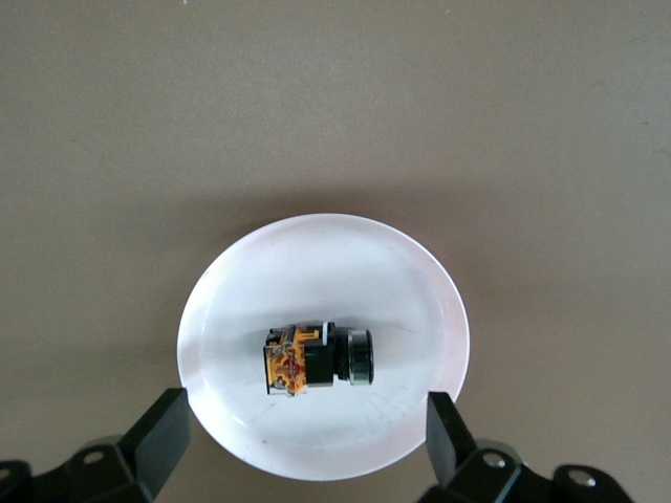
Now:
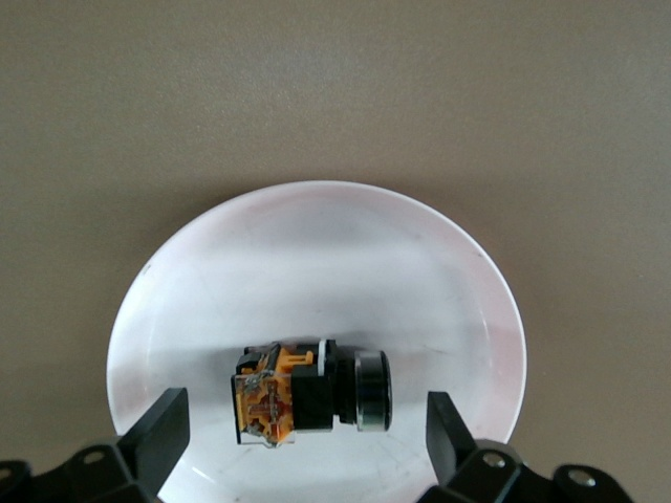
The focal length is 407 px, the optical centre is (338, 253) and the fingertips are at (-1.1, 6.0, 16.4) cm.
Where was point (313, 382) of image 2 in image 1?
[320, 350]
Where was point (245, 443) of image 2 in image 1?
[273, 394]
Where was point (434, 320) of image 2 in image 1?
[405, 307]
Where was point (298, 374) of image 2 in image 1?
[309, 345]
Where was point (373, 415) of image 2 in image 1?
[361, 373]
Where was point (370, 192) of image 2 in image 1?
[357, 220]
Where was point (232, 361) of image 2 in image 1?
[262, 337]
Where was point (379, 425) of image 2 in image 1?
[365, 381]
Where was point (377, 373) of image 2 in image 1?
[364, 344]
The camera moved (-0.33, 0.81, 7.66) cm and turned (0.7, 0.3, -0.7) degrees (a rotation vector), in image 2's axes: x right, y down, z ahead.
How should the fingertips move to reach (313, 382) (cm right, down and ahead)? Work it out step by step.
In image 1: (320, 350)
Lens distortion: small
Without the rotation = (320, 350) rotated by (-0.7, -0.3, 0.7) degrees = (317, 355)
Parallax in y = 355 − 382 = -27 px
Pixels from centre = 355 − 253 = 102 px
Depth = (focal length × move down − pixels from centre × move ahead) ÷ parallax = (407 × 0.81 − 102 × 7.66) ÷ (-27) = (329.67 − 781.32) ÷ (-27) = -451.65 ÷ (-27) = 16.7 cm
Right of the camera = (x − centre x) × depth ÷ focal length = (313 − 338) × 16.7 ÷ 407 = -1.0 cm
Down from the camera = (y − centre y) × depth ÷ focal length = (382 − 253) × 16.7 ÷ 407 = 5.3 cm
Offset = (right, down, depth) − fingertips = (-1.0, 5.3, 16.7) − (-1.1, 6.0, 16.4) = (0.1, -0.7, 0.3) cm
Between the fingers? yes
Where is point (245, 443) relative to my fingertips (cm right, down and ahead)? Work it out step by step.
In image 1: (273, 394)
Lens distortion: small
Without the rotation = (273, 394) rotated by (-0.7, -0.3, 0.7) degrees = (269, 399)
Parallax in y = 399 − 443 = -44 px
Pixels from centre = 399 − 253 = 146 px
Depth = (focal length × move down − pixels from centre × move ahead) ÷ parallax = (407 × 0.81 − 146 × 7.66) ÷ (-44) = (329.67 − 1118.36) ÷ (-44) = -788.69 ÷ (-44) = 17.9 cm
Right of the camera = (x − centre x) × depth ÷ focal length = (245 − 338) × 17.9 ÷ 407 = -4.1 cm
Down from the camera = (y − centre y) × depth ÷ focal length = (443 − 253) × 17.9 ÷ 407 = 8.4 cm
Offset = (right, down, depth) − fingertips = (-4.1, 8.4, 17.9) − (-1.1, 6.0, 16.4) = (-3.0, 2.4, 1.5) cm
Between the fingers? no
